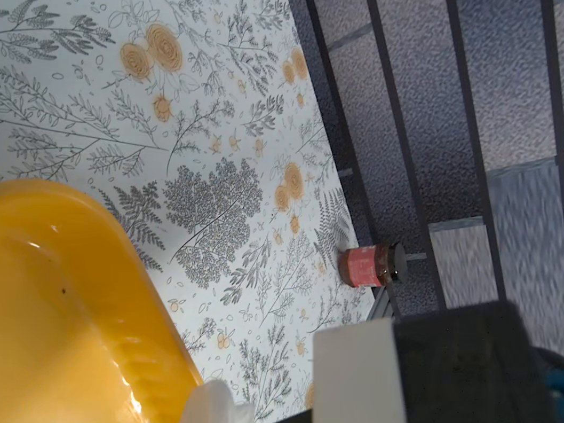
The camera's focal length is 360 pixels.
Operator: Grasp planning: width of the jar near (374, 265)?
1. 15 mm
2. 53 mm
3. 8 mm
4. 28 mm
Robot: 2
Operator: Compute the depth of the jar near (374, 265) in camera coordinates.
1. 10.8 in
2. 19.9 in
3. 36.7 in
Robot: 2
